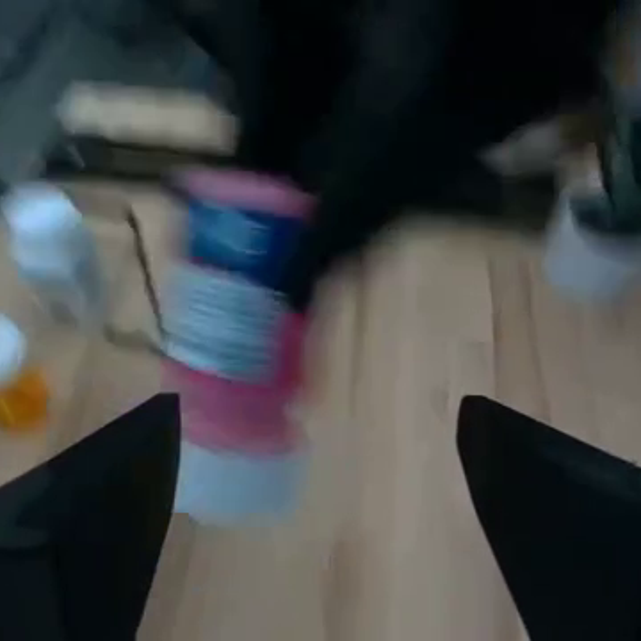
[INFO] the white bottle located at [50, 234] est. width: 50 millimeters.
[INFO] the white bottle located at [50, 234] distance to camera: 344 millimeters.
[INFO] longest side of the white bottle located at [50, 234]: 103 millimeters.
